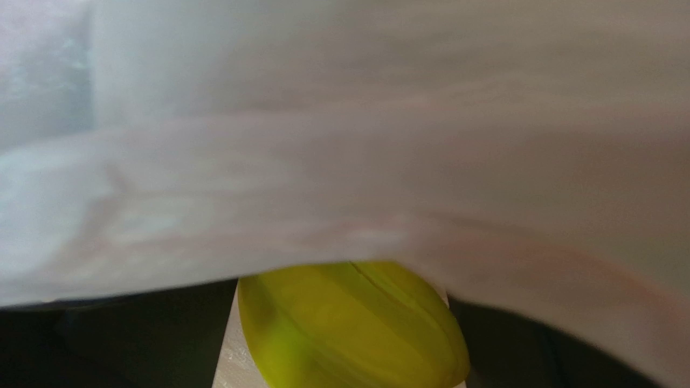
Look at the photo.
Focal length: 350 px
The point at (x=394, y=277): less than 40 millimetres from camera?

No

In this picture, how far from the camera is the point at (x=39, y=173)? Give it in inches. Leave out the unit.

6.6

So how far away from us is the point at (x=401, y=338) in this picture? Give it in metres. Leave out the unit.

0.089

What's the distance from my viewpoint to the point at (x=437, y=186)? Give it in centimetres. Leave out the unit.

14.5

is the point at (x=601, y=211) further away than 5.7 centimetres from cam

Yes

